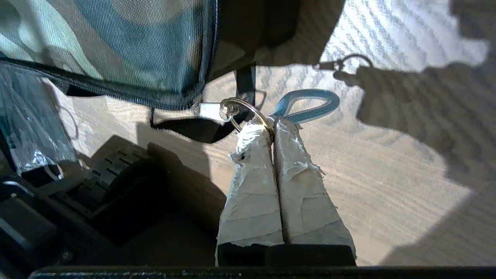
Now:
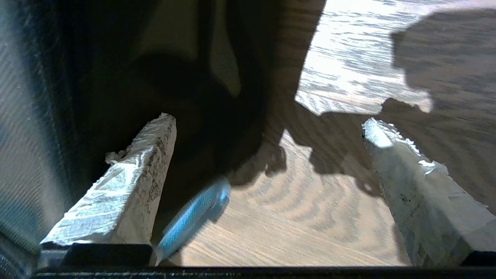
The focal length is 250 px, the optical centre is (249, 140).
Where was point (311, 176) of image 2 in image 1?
[319, 74]
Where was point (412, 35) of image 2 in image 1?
out of view
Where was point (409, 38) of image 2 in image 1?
out of view
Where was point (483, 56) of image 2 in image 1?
out of view
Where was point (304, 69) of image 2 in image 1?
out of view
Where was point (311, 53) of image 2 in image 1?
out of view
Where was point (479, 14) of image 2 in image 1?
out of view
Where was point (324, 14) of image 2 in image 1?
out of view
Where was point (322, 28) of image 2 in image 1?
out of view
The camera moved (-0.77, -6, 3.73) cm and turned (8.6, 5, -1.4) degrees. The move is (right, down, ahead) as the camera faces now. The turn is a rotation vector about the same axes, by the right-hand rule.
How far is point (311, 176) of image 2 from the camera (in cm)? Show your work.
Same point in image 1: (319, 74)
Lens distortion: small
Corrected for the turn = (319, 74) rotated by (-8.6, -5, 1.4) degrees = (295, 115)
Parallax in y = 115 - 176 = -61 px
Pixels from centre = 115 - 140 = -25 px
Depth = (focal length · move down - pixels from centre · move ahead) / parallax = (250 · (-6) - (-25) · 3.73) / (-61) = (-1500 - (-93.25)) / (-61) = -1406.75 / (-61) = 23.1 cm
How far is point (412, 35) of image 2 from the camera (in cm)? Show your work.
Same point in image 1: out of view, so can't triangulate
Estimated depth ≈ 16.6 cm
